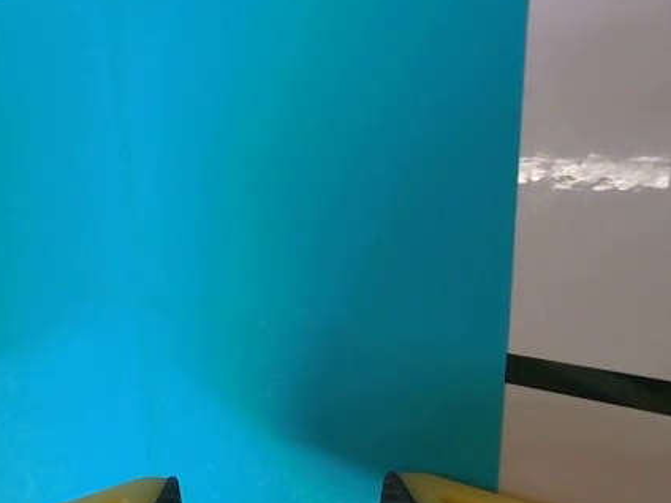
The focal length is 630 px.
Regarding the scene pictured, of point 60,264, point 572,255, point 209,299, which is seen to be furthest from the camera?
point 60,264

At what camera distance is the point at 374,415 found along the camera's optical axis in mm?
92

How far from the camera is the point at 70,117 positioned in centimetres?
12.1

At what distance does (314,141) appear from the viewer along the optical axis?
90 millimetres

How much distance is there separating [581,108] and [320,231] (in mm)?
38

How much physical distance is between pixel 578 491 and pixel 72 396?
0.354 ft

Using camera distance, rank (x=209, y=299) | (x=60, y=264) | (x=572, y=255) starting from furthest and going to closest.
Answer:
(x=60, y=264)
(x=209, y=299)
(x=572, y=255)

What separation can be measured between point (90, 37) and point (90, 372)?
0.228 feet

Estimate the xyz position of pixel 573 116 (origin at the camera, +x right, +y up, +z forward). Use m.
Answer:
(0.026, 0.015, 0.072)

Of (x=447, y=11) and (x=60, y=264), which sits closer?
(x=447, y=11)

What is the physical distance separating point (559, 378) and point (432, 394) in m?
0.017

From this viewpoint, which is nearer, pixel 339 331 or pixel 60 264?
pixel 339 331

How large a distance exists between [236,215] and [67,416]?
7.6 cm

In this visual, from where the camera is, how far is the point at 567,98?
7.2 cm

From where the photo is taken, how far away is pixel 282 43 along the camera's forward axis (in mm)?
91

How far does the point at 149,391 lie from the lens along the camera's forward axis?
0.121 metres

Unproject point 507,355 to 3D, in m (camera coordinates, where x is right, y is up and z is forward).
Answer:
(0.021, -0.013, 0.081)

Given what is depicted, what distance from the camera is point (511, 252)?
3.08 inches

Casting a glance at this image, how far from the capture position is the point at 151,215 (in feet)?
0.368

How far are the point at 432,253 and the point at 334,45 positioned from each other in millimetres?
31

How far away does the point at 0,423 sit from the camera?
0.159 meters

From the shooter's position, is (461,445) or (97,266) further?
(97,266)

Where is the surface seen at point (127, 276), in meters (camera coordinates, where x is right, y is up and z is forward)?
(-0.041, -0.005, 0.119)
